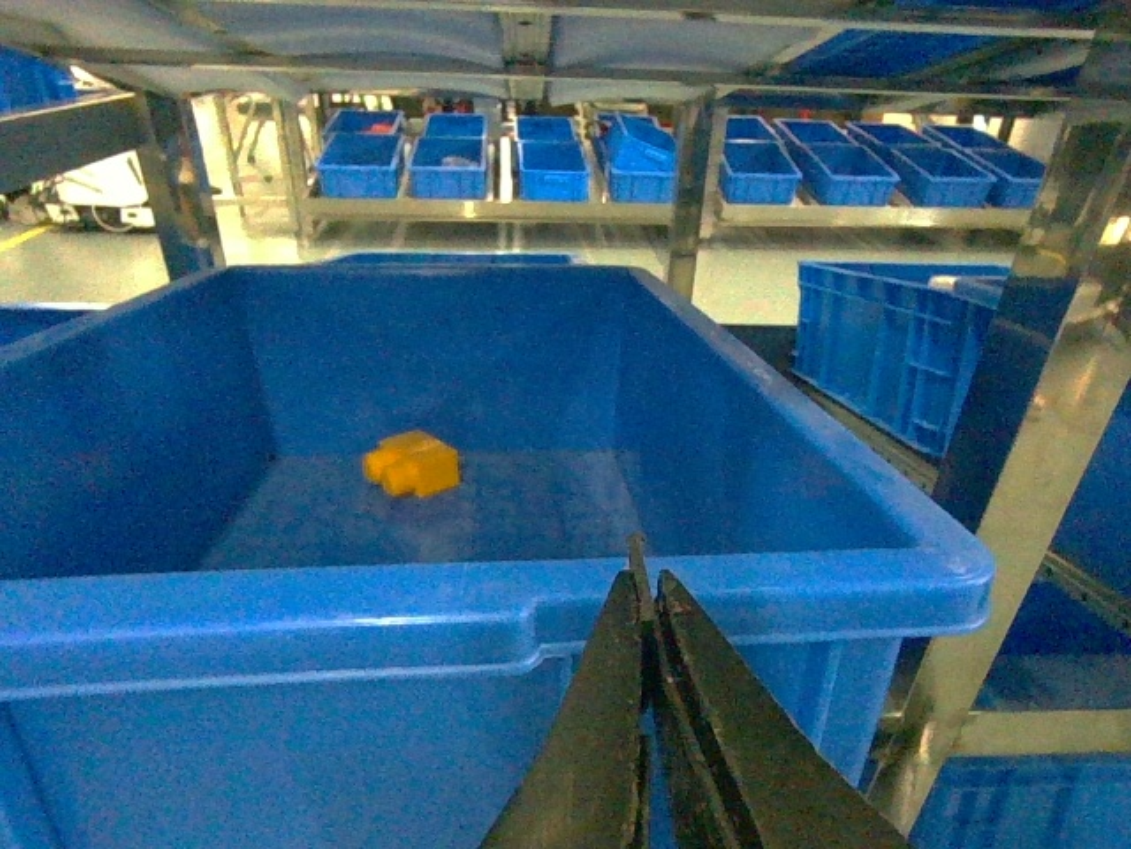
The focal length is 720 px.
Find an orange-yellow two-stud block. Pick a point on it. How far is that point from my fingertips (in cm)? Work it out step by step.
Where the fingertips would meet: pixel (643, 603), depth ≈ 10.0 cm
Orange-yellow two-stud block: pixel (412, 462), depth ≈ 56.6 cm
Ahead = object depth − fingertip depth = 56.6 − 10.0 = 46.6 cm
Right of the fingertips ≈ -14.1 cm
Down from the fingertips ≈ -0.5 cm
Distance = √(ahead² + right² + down²) = √(46.6² + (-14.1)² + (-0.5)²) = 48.7 cm
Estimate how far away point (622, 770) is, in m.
0.066
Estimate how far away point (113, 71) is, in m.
0.703
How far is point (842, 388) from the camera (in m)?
0.908
